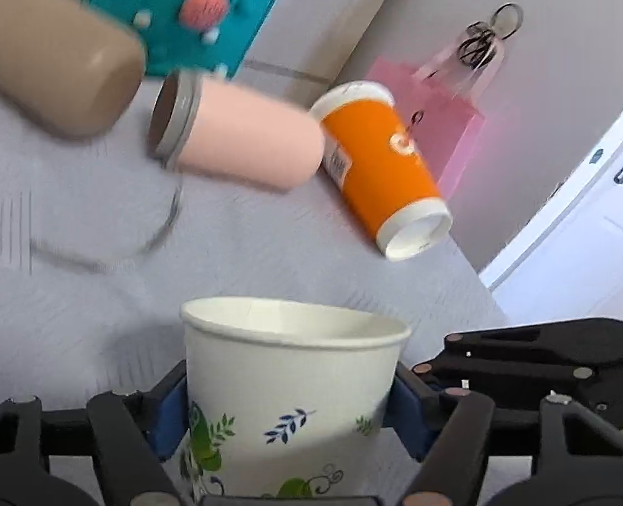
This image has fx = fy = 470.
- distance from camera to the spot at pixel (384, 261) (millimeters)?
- Approx. 348 mm
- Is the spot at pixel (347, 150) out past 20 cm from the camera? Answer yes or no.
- Yes
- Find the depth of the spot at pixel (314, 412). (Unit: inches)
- Approx. 4.3 in
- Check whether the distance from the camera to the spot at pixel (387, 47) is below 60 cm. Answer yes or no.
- No
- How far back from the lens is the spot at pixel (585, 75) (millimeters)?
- Approx. 704 mm
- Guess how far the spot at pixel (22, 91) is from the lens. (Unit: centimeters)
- Approx. 22.4 cm
